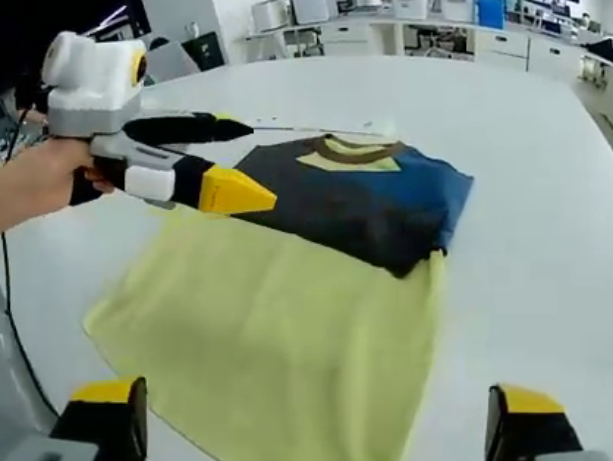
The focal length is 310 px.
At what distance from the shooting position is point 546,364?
6.92 inches

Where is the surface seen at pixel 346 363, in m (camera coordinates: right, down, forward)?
(0.031, 0.103, 0.222)

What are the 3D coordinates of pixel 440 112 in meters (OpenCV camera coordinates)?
(0.251, -0.225, 0.513)

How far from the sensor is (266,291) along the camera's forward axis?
0.950 ft

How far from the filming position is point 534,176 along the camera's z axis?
34.0cm

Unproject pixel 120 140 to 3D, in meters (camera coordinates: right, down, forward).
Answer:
(-0.124, -0.061, 0.173)

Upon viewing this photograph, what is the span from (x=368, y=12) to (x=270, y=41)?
3.505ft

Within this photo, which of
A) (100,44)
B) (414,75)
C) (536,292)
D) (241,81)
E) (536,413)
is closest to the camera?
(536,413)

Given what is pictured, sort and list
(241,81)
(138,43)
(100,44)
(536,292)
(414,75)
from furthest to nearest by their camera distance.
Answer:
(241,81) → (414,75) → (536,292) → (138,43) → (100,44)

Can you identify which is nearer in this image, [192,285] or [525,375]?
[525,375]

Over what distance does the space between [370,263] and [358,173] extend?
0.151m

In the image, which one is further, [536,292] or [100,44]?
[536,292]

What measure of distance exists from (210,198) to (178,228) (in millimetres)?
252

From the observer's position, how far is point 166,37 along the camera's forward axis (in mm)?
2507

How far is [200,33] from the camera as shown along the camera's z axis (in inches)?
93.46

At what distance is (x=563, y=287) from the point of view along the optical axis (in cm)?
21.9

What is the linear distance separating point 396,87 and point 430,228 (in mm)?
491

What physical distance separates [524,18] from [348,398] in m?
7.179

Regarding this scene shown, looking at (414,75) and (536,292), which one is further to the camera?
(414,75)

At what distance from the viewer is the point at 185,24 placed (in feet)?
7.700

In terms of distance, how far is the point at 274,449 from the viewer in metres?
0.181

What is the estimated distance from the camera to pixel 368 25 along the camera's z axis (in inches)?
74.71

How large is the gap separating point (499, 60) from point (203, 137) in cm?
220.7
